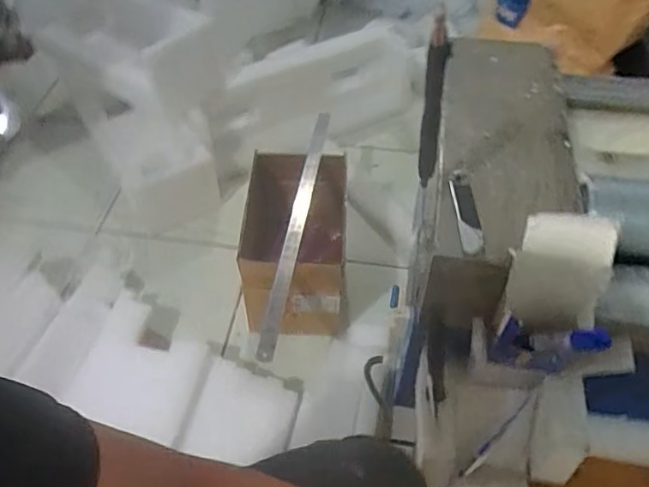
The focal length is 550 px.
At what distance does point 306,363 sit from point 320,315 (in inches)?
4.35

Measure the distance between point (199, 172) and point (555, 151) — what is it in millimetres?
1072

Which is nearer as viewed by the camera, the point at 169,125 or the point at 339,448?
the point at 339,448

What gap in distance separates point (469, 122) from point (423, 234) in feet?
0.488

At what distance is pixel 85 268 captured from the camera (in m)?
1.272

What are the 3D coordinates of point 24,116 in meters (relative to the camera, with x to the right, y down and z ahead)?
(-0.994, -0.422, 1.764)

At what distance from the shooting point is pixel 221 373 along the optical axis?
105.5 cm

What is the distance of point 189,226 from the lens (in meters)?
1.387

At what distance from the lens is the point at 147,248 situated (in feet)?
4.489

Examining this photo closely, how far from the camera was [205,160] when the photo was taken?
4.748 ft

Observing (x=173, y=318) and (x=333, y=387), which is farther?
(x=173, y=318)

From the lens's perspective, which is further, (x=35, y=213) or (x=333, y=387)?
(x=35, y=213)

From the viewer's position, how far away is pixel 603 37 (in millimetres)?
1146

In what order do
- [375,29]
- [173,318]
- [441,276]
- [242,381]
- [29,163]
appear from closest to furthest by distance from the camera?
[441,276] → [242,381] → [173,318] → [29,163] → [375,29]

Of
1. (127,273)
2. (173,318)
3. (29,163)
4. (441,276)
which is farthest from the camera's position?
(29,163)

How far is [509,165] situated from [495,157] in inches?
0.65

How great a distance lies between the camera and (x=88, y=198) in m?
1.511

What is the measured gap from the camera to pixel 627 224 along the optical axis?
536mm

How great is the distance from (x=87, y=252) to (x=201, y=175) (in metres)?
0.361

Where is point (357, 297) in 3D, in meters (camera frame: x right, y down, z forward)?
(0.083, 0.140, 1.420)

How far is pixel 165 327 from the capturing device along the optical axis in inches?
46.48

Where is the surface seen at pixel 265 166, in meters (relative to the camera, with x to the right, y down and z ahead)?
(-0.134, -0.174, 1.239)

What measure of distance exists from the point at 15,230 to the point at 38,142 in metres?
0.359
